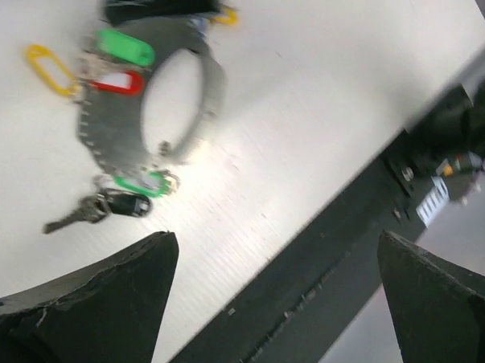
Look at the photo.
In the left-right direction, the green key seen at (119, 44) is displaced from the claw by 15 cm to the left.
